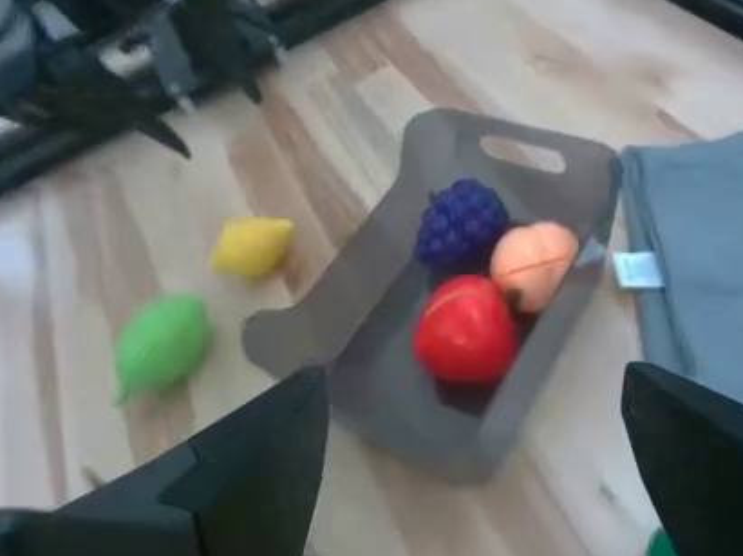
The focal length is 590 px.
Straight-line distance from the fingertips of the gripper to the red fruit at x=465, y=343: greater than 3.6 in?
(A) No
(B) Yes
B

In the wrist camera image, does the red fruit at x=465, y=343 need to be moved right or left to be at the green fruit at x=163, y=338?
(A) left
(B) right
A

